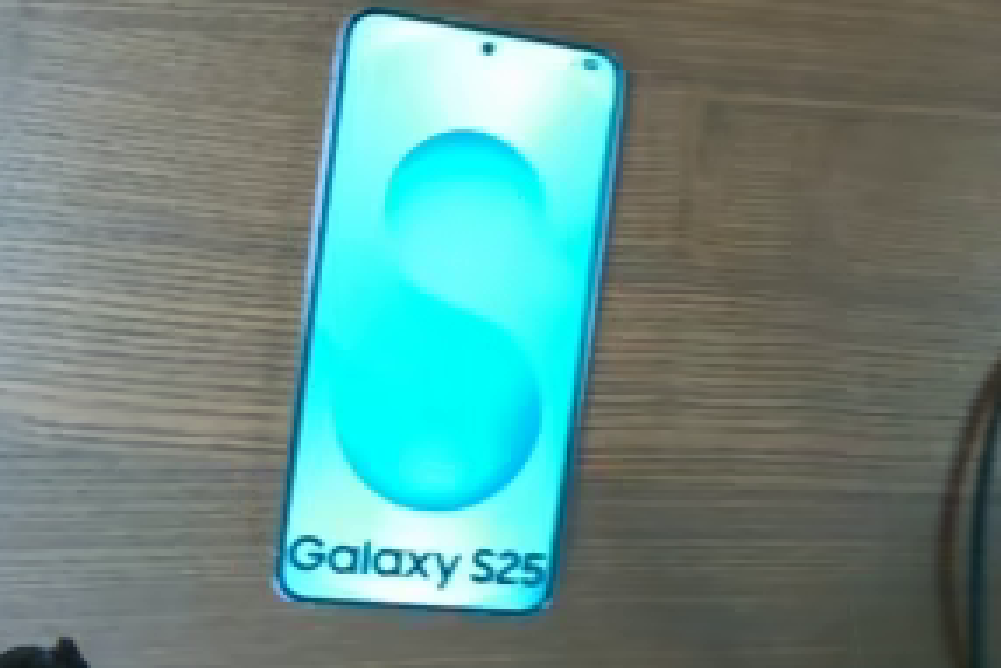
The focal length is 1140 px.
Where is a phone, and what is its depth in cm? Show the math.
Pixel: (470, 110)
Edge pixels: (412, 604), (486, 28)
Span in pixels = √((486 − 412)² + (604 − 28)²) = 581 px
Real span ≈ 14.4 cm
Distance from the camera = focal length × real span / span in pixels = 1140 × 14.4 / 581 = 28.3 cm
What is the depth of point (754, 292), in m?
0.308
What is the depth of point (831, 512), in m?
0.317
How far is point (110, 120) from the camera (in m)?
0.267
